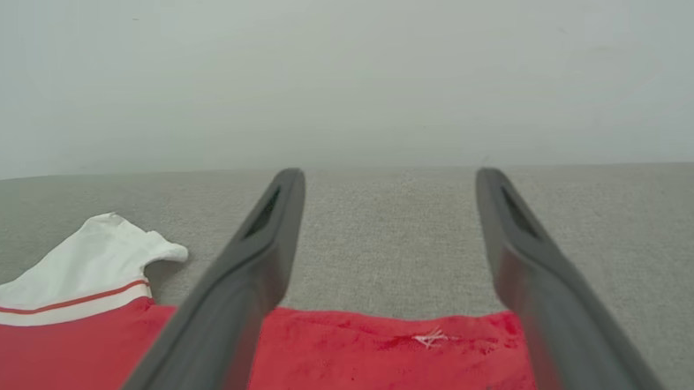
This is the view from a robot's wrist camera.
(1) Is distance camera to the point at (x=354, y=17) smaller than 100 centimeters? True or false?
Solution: true
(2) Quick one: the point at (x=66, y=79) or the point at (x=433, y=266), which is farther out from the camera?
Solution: the point at (x=66, y=79)
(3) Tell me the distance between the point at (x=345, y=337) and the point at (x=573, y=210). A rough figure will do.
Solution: 22 centimeters
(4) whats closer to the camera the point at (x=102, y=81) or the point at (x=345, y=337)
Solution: the point at (x=345, y=337)
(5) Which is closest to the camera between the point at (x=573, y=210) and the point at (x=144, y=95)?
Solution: the point at (x=573, y=210)
